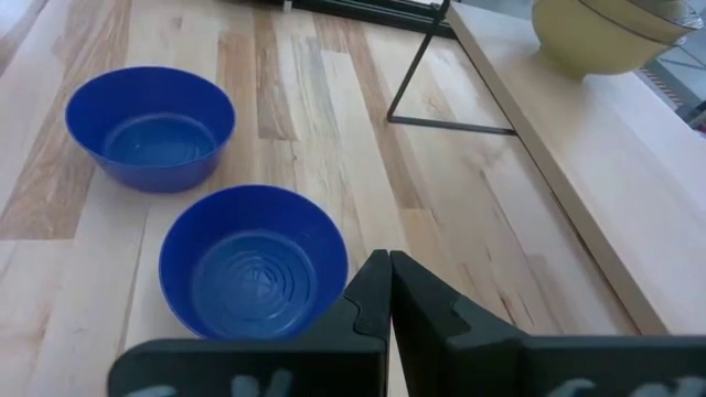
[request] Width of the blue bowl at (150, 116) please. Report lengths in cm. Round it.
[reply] The blue bowl at (150, 116): about 12 cm.
